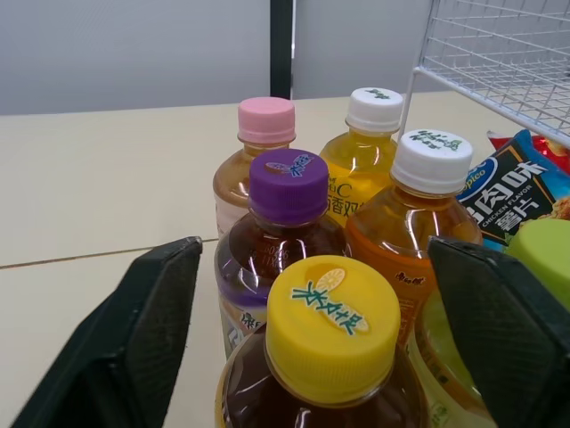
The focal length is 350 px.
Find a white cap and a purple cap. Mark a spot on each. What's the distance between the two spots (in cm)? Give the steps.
White cap: pixel (432, 162), depth ~ 13.2 cm
Purple cap: pixel (288, 177), depth ~ 12.1 cm
Gap in the image plane ~ 5.5 cm
Depth gap = 13.2 - 12.1 = 1.1 cm
Straight-line distance = sqrt(gap in the image plane**2 + depth gap**2) = sqrt(5.5**2 + 1.1**2) = 5.6 cm
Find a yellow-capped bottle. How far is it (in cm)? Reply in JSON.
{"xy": [359, 156], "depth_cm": 19.6}
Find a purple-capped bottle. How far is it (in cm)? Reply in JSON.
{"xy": [286, 229], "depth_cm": 13.1}
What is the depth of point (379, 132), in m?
0.188
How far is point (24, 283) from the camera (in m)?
0.285
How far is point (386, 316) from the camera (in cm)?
7.3
